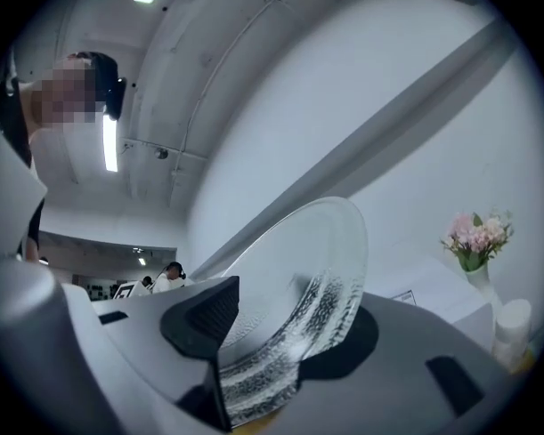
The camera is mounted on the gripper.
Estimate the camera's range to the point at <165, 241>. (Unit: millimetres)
2330mm.
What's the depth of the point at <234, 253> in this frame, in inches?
50.6in.
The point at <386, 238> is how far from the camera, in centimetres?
45.7cm.
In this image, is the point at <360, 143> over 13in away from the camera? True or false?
True.
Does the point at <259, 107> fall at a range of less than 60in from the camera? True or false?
True.
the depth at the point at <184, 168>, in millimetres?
2036mm.
